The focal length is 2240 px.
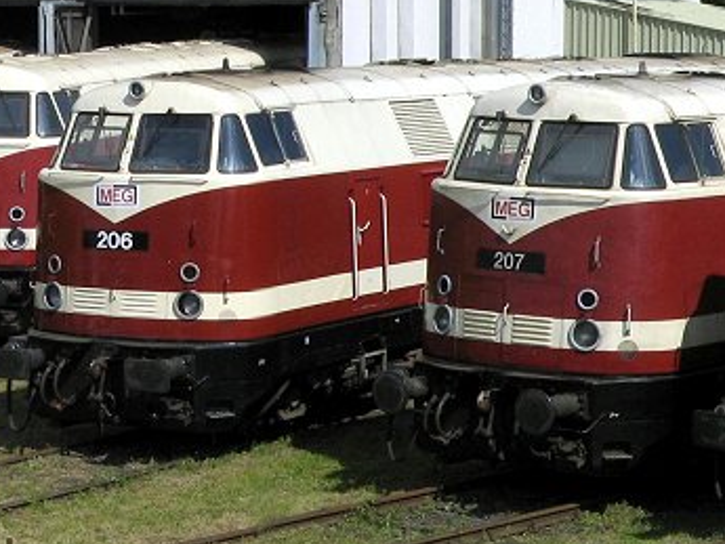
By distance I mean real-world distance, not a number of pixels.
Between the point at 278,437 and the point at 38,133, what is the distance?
204 inches

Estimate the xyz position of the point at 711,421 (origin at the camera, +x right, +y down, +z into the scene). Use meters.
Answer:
(2.32, 0.99, 14.87)

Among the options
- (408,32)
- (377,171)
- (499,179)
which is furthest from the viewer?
(408,32)

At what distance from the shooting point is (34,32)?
38.7m

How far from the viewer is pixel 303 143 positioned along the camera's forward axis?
18.4 m

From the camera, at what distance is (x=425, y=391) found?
16.5 metres

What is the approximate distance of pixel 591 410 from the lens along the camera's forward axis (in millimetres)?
15674

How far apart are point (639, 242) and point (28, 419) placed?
6116 mm

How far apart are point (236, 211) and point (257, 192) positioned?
29 cm

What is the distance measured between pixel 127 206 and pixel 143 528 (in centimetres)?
298

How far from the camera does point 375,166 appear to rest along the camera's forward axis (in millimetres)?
19116

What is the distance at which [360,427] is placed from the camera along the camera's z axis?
19.6 meters

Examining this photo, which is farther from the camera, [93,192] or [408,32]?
[408,32]

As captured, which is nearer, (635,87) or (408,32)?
(635,87)

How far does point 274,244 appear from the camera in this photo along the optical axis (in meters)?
18.1

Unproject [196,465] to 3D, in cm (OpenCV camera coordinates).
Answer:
(-133, 155, 1819)

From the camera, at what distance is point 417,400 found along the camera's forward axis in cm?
1651

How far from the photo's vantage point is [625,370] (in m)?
15.7

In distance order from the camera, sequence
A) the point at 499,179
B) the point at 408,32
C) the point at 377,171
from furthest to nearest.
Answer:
1. the point at 408,32
2. the point at 377,171
3. the point at 499,179

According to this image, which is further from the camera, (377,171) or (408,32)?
(408,32)

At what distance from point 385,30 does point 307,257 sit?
15549 millimetres

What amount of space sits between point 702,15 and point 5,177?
18.8 metres

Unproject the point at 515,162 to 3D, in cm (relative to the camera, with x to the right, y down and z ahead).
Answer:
(111, -79, 1613)
